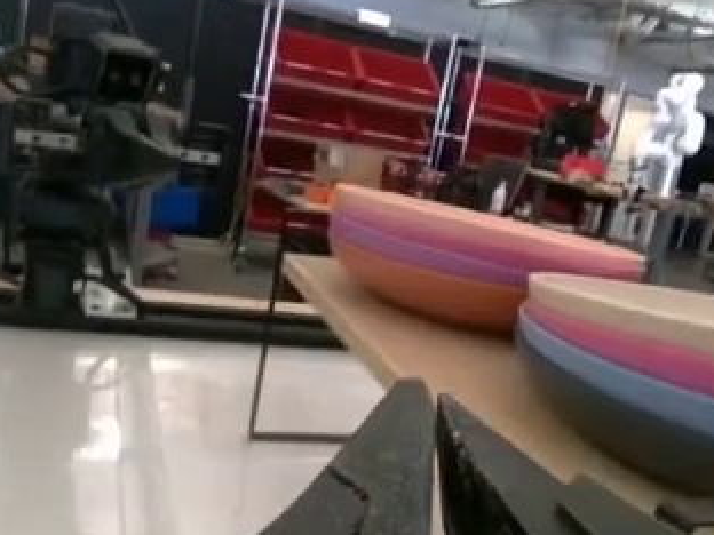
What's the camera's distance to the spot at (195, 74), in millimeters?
4272 millimeters
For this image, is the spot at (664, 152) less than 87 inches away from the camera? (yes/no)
No
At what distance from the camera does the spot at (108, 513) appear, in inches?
17.1 inches
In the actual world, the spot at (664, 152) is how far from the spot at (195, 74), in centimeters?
256.3 centimeters
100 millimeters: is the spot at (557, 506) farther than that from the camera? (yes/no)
No
